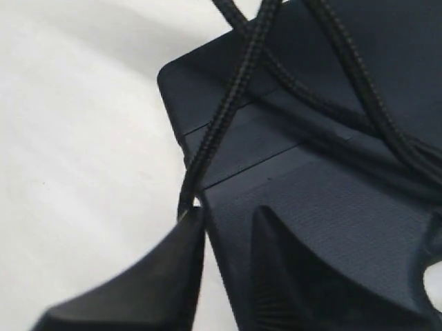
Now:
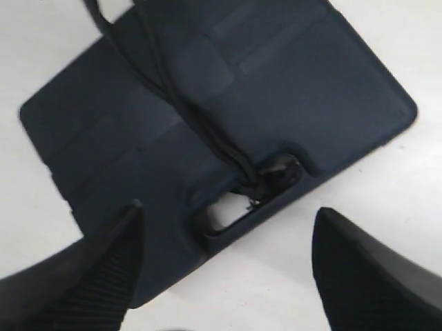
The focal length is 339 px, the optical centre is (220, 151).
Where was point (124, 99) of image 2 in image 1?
[323, 66]
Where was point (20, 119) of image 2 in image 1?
[157, 78]
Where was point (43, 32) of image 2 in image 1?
[190, 19]
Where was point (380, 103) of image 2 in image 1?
out of view
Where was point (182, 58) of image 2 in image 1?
[429, 22]
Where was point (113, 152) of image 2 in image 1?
[291, 133]
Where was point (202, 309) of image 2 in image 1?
out of view
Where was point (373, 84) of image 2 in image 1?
out of view
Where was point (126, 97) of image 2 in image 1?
[326, 64]
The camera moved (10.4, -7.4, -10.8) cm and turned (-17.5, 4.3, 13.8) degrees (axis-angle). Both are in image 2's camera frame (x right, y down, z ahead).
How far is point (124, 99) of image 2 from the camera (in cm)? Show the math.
Same point in image 1: (323, 66)
Lens distortion: small
Corrected for the turn = (323, 66) rotated by (17.5, -4.3, -13.8) degrees = (269, -77)
Shift in y = -77 - 99 = -176 px
Pixels from centre = -77 - 151 = -228 px
Depth = (focal length * move down - pixels from centre * move ahead) / shift = (339 * (-7.4) - (-228) * (-10.8)) / (-176) = (-2508.6 - 2462.4) / (-176) = -4971 / (-176) = 28.2 cm
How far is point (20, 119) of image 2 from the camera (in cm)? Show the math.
Same point in image 1: (157, 78)
Lens distortion: small
Corrected for the turn = (157, 78) rotated by (17.5, -4.3, -13.8) degrees = (90, -20)
Shift in y = -20 - 119 = -139 px
Pixels from centre = -20 - 151 = -171 px
Depth = (focal length * move down - pixels from centre * move ahead) / shift = (339 * (-7.4) - (-171) * (-10.8)) / (-139) = (-2508.6 - 1846.8) / (-139) = -4355.4 / (-139) = 31.3 cm
